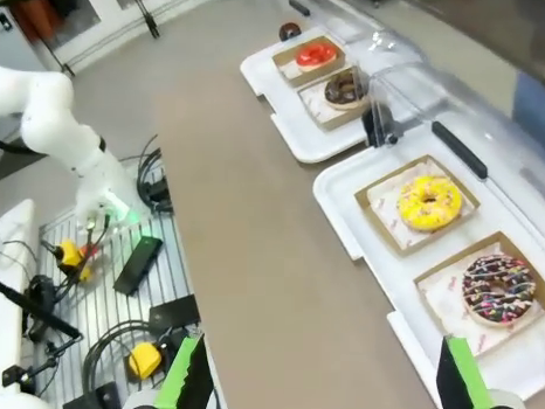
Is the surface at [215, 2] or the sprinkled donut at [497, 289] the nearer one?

The sprinkled donut at [497, 289].

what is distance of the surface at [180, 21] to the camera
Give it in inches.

Around 150.6 inches.

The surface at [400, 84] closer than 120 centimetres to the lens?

Yes.

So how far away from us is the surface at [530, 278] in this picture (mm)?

Around 447 millimetres.

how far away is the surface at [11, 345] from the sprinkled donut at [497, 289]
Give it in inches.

Around 40.2 inches.

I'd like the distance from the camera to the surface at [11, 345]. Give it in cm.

Around 85.4 centimetres.

